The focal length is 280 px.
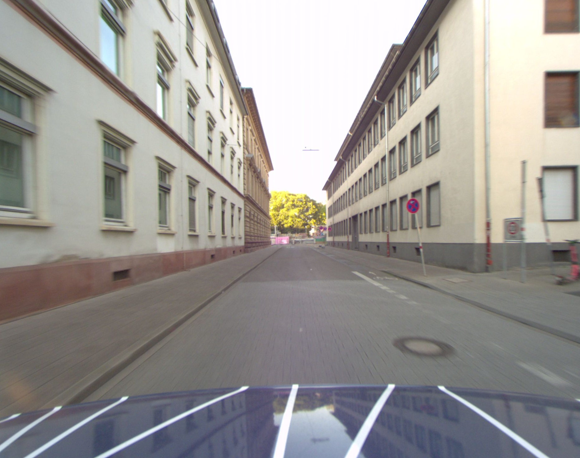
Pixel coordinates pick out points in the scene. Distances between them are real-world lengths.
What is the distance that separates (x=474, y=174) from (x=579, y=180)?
149 inches

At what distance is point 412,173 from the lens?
52.4 feet

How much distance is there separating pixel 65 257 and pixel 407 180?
1598 cm

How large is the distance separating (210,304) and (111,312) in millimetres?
2135

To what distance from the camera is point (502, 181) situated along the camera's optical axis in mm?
10337

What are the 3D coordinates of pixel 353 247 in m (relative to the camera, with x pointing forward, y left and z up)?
(32.20, -7.25, -2.15)

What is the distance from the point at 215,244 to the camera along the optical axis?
58.1ft

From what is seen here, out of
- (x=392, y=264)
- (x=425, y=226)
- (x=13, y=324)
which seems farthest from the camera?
(x=392, y=264)

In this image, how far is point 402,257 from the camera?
1742cm

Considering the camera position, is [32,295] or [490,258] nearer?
[32,295]

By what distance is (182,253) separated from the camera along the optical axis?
1247 cm

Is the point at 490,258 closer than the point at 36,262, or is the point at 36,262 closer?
the point at 36,262

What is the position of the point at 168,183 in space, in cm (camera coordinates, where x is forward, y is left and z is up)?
(1150, 480, 178)

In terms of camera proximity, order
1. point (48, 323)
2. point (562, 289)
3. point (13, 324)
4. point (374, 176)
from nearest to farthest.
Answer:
point (13, 324)
point (48, 323)
point (562, 289)
point (374, 176)

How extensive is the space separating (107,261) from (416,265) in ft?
45.3

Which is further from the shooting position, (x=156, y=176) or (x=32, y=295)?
(x=156, y=176)

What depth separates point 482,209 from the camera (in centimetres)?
1029

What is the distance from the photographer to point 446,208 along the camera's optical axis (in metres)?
12.3

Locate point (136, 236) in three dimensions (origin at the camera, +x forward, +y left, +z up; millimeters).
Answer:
(8843, 4713, -246)

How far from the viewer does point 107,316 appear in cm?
576

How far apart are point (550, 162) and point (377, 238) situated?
1285 centimetres

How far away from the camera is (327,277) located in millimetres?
11797

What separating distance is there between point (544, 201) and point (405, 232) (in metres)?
7.16
